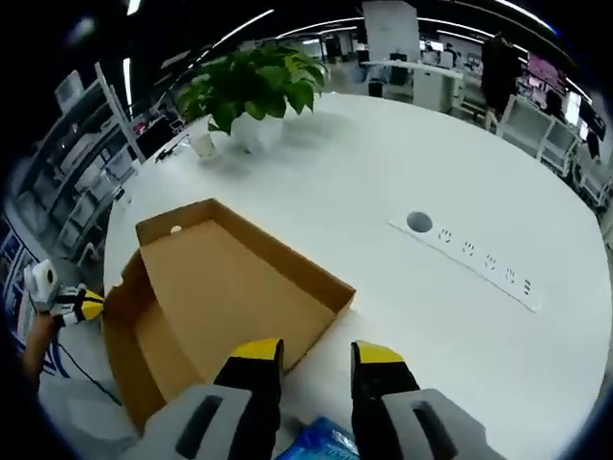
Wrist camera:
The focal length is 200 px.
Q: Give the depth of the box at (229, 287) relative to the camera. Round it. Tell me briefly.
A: Estimated at 22 cm.
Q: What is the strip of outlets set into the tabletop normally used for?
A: Plugging in and powering electrical devices.
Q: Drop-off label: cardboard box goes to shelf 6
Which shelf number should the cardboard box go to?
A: Shelf 6.
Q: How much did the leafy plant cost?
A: Can't tell from the photo.
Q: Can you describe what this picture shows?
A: A gripper with yellow-tipped fingers is over a white table holding an open cardboard box, a leafy plant and a strip of power sockets, with an office in the background.
